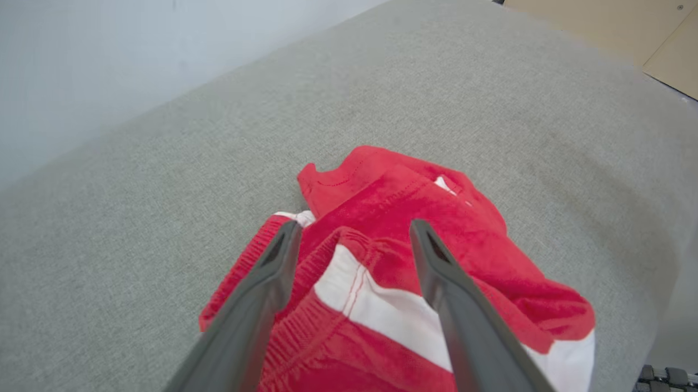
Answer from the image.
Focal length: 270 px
closest to cam between point (626,91) and point (640,227)?
(A) point (640,227)
(B) point (626,91)
Answer: (A) point (640,227)
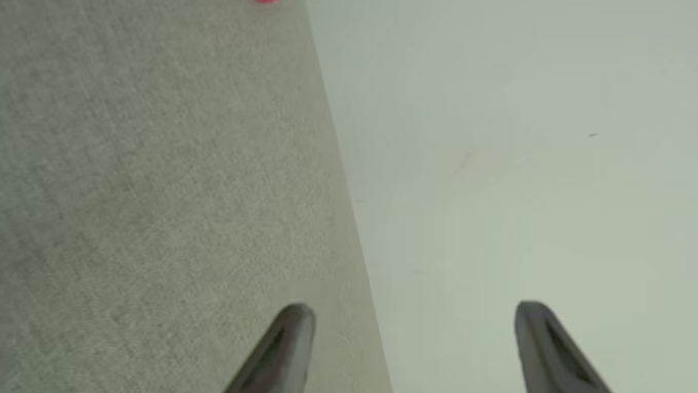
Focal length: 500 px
closest to cam between point (124,117) and point (567,234)?
(A) point (124,117)
(B) point (567,234)
Answer: (A) point (124,117)
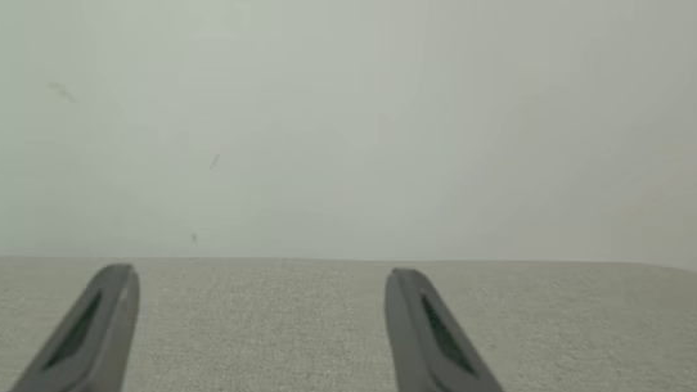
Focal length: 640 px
closest to cam between point (499,112) and point (580,369)?
(A) point (499,112)
(B) point (580,369)
Answer: (B) point (580,369)
